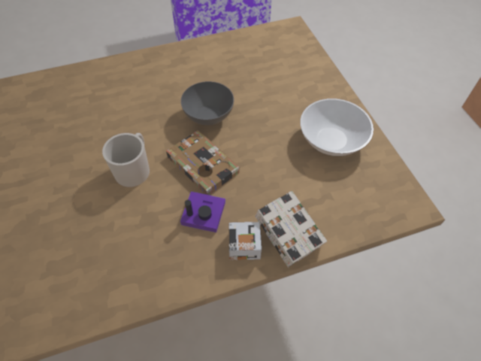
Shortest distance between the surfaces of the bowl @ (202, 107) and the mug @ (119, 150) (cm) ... 13
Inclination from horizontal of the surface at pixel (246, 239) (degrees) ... 0
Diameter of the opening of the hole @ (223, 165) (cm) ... 3
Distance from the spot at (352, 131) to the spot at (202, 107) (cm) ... 41
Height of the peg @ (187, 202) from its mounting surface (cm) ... 5
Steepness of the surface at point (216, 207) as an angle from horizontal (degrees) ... 1
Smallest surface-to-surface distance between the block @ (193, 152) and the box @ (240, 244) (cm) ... 11
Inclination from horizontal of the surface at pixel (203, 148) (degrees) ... 0
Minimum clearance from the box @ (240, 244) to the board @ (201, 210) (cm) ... 3
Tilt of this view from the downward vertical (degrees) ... 34
